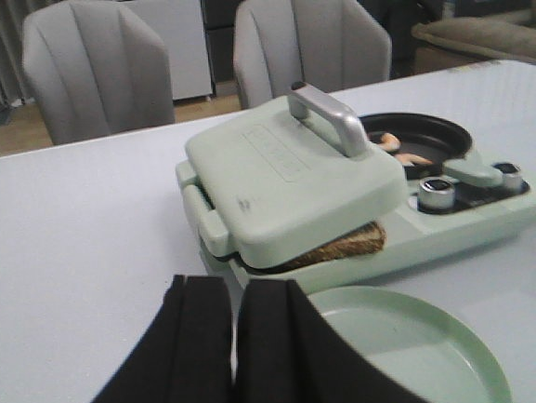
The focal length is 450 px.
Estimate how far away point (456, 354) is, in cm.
36.9
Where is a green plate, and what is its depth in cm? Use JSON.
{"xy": [417, 343], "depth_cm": 38.4}
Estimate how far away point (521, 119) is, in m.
0.780
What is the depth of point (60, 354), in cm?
41.5
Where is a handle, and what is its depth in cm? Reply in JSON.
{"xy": [306, 97], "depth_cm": 47.4}
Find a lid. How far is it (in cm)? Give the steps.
Position in the image: (289, 177)
Endpoints: (196, 223), (365, 136)
Apparent size = sqrt((365 - 196)**2 + (223 - 136)**2) = 190 px
Actual size ~ 17.9 cm
Depth = focal length * actual size / apparent size = 450 * 17.9 / 190 = 42.4 cm
